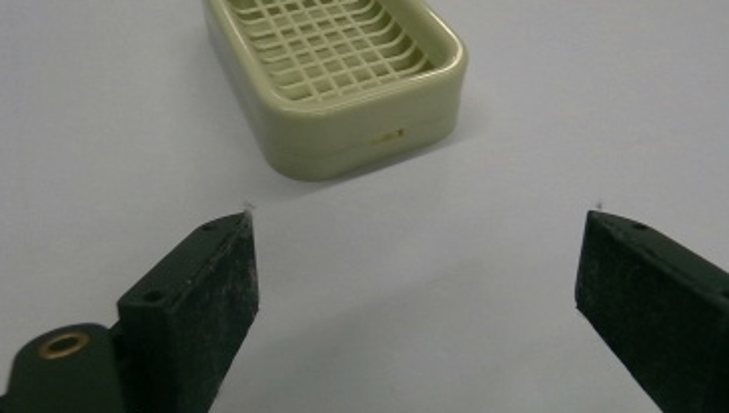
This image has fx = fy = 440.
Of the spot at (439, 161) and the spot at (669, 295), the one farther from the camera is the spot at (439, 161).
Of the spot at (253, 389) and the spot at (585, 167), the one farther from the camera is the spot at (585, 167).
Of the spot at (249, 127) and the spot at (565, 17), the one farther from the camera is the spot at (565, 17).
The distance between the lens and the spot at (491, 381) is 129 mm.
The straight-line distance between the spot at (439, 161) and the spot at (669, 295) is 116 mm.
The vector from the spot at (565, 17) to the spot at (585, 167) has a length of 115 mm.
